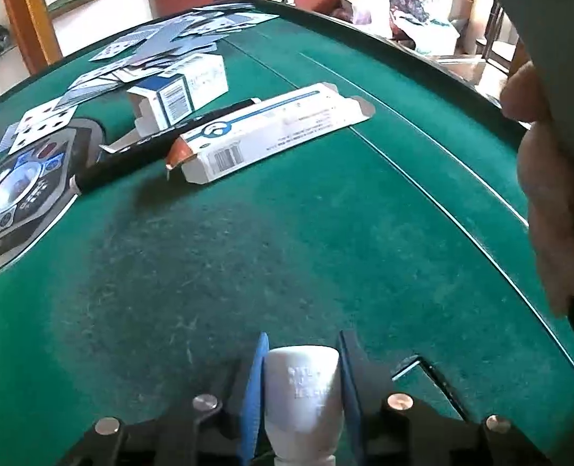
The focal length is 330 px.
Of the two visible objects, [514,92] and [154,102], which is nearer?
[514,92]

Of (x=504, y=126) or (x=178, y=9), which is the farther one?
(x=178, y=9)

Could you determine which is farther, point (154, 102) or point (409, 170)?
point (154, 102)

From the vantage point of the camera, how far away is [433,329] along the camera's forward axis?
0.127 m

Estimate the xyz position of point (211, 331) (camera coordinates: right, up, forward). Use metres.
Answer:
(-0.033, -0.042, 0.132)

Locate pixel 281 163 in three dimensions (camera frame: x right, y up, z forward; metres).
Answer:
(-0.003, 0.042, 0.196)

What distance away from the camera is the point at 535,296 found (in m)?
0.129

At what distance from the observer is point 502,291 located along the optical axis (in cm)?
13.4

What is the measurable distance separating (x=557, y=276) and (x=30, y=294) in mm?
246

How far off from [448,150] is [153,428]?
224 millimetres

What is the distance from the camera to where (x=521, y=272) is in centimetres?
13.9

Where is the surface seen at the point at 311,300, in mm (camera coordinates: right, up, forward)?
(11, -29, 139)

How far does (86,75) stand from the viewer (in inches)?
14.05

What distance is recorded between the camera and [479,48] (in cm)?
117.9

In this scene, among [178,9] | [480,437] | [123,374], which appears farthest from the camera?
[178,9]

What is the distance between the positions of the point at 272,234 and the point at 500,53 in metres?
1.551

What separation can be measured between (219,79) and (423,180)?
0.181m

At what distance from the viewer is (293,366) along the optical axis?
93 mm

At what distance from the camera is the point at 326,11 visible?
63.97 inches

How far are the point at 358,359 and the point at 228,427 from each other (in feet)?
0.144

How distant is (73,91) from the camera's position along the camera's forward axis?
0.324 m

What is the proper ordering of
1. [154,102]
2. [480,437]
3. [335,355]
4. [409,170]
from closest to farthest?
[480,437], [335,355], [409,170], [154,102]

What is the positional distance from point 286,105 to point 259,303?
13.4cm
